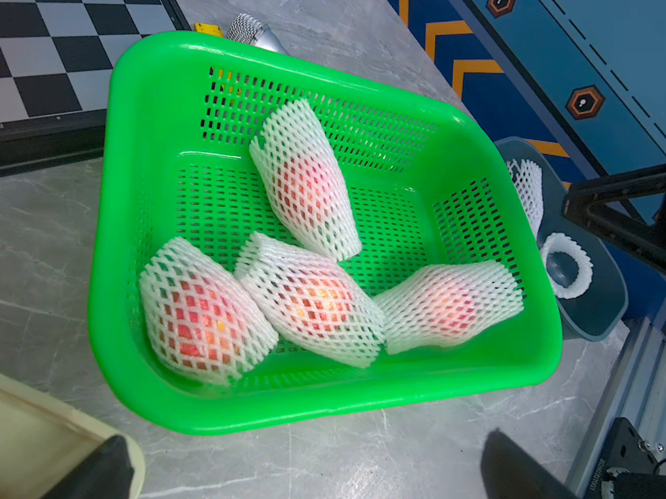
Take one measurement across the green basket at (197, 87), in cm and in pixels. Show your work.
Real span ≈ 26.2 cm
Edge pixels: (281, 55), (338, 413)
Apparent span = sqrt((338 - 281)^2 + (413 - 55)^2) = 363 px
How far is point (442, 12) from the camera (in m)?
0.63
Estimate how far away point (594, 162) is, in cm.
55.6
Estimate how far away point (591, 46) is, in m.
0.51
